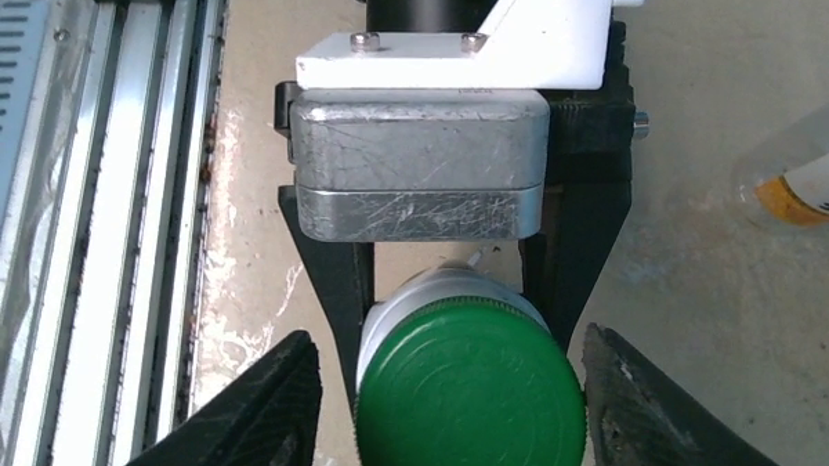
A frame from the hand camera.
If the wrist camera rolled 180 degrees about its lens axis, on which side of the green cap located at x=471, y=416 would the white bottle located at x=815, y=174 appear, right or left?
left

To push the white bottle located at x=815, y=174 off the farther of the photo's left and right edges, which side of it do I poke, left or right?
right

